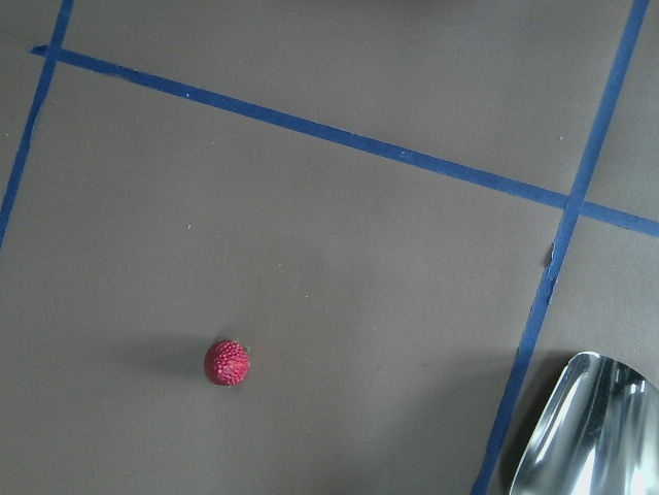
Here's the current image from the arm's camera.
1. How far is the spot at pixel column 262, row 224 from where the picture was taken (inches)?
I'd estimate 13.7 inches.
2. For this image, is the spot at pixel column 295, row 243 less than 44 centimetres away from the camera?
yes
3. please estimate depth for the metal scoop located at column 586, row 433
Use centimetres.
Estimated at 31.1 centimetres.
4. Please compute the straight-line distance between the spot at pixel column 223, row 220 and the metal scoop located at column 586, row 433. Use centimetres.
They're about 28.6 centimetres apart.
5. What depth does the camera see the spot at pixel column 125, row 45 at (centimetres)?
The spot at pixel column 125, row 45 sits about 35.5 centimetres away.
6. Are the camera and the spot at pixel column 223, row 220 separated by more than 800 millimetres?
no
